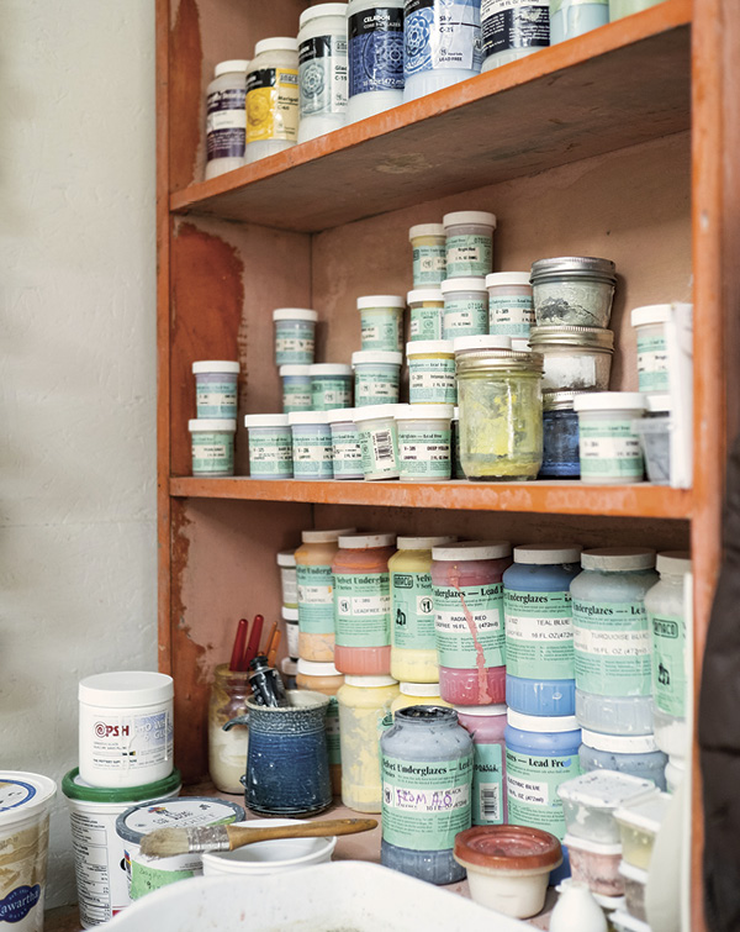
(1) The bottle with yellow label — depth? No need to be exact.
Solution: 5 feet
(2) How far from the camera would you say the paintbrush is? No need to be exact.
Solution: 4 feet
(3) Seen from the camera, which is farther off, the white ceramic bowl @ 269,853 or point 327,582?
Solution: Point 327,582
